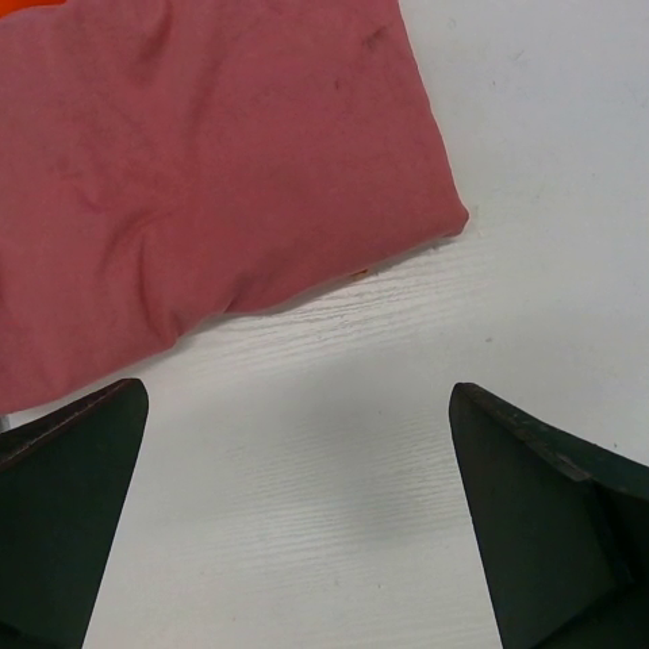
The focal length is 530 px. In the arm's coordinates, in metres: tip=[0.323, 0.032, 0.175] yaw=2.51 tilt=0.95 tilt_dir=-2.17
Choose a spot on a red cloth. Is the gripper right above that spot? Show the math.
Red cloth: at (119, 172)
Going straight down, the gripper lands at: (322, 379)
Gap right in the image ≈ -0.107 m
Gap up in the image ≈ 0.110 m
Image right, in the arm's axes = (cos(yaw), sin(yaw)) = (cos(2.51), sin(2.51)) = (-0.807, 0.590)
Image up, in the arm's axes = (-sin(yaw), cos(yaw)) = (-0.590, -0.807)
Move = gap right × image right + gap up × image up = -0.107 × (-0.807, 0.590) + 0.110 × (-0.590, -0.807) = (0.021, -0.152) m
Target = tip + move = (0.323, 0.032) + (0.021, -0.152) = (0.344, -0.120) m
Length of the move = √(0.021² + (-0.152)²) = 0.153 m
Lined up (within 0.02 m)? 0.153 ≥ 0.02, so no
